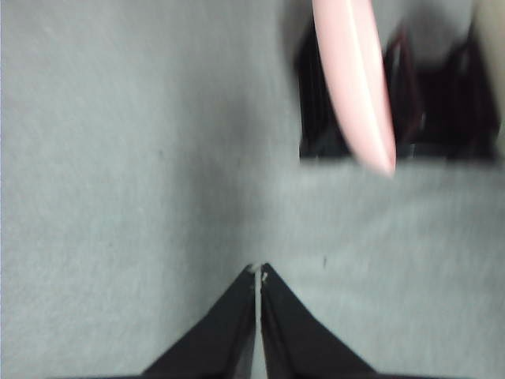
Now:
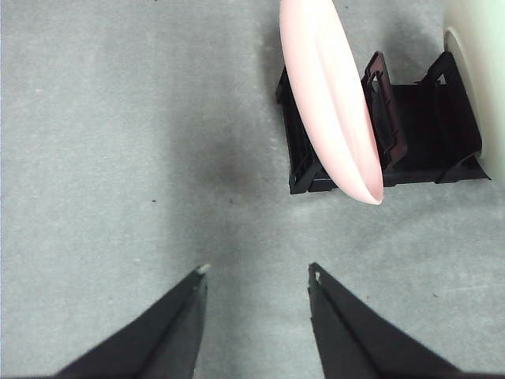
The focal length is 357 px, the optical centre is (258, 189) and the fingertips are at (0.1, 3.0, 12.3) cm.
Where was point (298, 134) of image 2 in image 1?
[314, 99]
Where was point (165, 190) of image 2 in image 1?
[172, 143]
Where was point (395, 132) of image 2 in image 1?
[413, 102]
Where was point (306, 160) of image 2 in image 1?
[321, 124]
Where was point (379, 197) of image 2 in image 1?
[393, 164]
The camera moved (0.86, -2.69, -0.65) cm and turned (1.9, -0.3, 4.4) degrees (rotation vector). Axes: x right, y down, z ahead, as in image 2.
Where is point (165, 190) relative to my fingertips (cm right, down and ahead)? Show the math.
In image 1: (172, 143)
Lens distortion: small
With the camera's turn undone = (172, 143) rotated by (-1.9, 0.3, -4.4) degrees = (171, 162)
Parallax in y = 162 - 190 = -28 px
Pixels from centre = 162 - 189 = -27 px
Depth = (focal length * move down - pixels from centre * move ahead) / parallax = (357 * (-2.69) - (-27) * (-0.65)) / (-28) = (-960.33 - 17.55) / (-28) = -977.88 / (-28) = 34.9 cm
Right of the camera = (x - centre x) * depth / focal length = (165 - 258) * 34.9 / 357 = -9.1 cm
Down from the camera = (y - centre y) * depth / focal length = (190 - 189) * 34.9 / 357 = 0.1 cm
Offset = (right, down, depth) - fingertips = (-9.1, 0.1, 34.9) - (0.1, 3.0, 12.3) = (-9.2, -2.9, 22.6) cm
Between the fingers? no
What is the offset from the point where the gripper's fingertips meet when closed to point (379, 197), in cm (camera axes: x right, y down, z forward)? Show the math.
In image 1: (393, 164)
Lens distortion: small
With the camera's turn undone = (393, 164) rotated by (-1.9, 0.3, -4.4) degrees = (393, 165)
Parallax in y = 165 - 197 = -32 px
Pixels from centre = 165 - 189 = -24 px
Depth = (focal length * move down - pixels from centre * move ahead) / parallax = (357 * (-2.69) - (-24) * (-0.65)) / (-32) = (-960.33 - 15.6) / (-32) = -975.93 / (-32) = 30.5 cm
Right of the camera = (x - centre x) * depth / focal length = (379 - 258) * 30.5 / 357 = 10.3 cm
Down from the camera = (y - centre y) * depth / focal length = (197 - 189) * 30.5 / 357 = 0.7 cm
Offset = (right, down, depth) - fingertips = (10.3, 0.7, 30.5) - (0.1, 3.0, 12.3) = (10.2, -2.3, 18.2) cm
Between the fingers? no
